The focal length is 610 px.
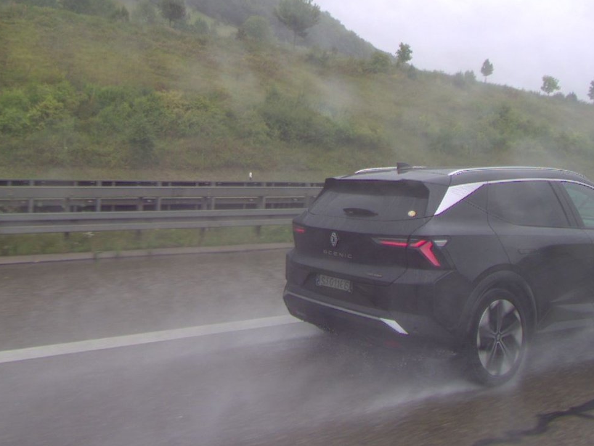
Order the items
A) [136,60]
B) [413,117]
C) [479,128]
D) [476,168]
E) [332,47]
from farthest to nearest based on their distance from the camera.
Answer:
[332,47] → [479,128] → [413,117] → [476,168] → [136,60]

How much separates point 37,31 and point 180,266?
2055 inches

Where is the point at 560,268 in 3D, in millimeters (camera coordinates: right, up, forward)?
(1958, -315, 4932)

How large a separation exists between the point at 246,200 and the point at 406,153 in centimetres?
4845

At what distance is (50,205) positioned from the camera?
1140 centimetres

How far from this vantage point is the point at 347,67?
7296 centimetres

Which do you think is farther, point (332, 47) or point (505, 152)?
point (332, 47)

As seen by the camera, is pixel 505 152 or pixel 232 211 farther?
pixel 505 152

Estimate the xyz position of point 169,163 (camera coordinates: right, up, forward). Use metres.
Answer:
(-7.61, 3.40, 35.44)

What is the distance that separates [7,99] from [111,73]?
12.9 meters

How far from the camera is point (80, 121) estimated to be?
35.2 meters

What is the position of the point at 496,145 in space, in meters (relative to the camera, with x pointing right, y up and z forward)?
(19.48, 7.43, 62.68)

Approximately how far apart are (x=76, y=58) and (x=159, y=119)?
527 inches

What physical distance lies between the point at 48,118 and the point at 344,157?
21221 mm

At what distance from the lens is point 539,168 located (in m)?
61.0

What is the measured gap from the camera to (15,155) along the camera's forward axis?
30.3 m

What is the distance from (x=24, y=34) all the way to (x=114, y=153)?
21.3 m

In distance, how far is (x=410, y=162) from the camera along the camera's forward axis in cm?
4939

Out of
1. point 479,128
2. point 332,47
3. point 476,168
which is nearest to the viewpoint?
point 476,168

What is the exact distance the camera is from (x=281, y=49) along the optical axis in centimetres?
6991

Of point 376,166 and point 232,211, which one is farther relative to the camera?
point 376,166

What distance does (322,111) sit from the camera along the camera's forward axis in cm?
4718

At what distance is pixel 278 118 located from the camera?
4440 centimetres
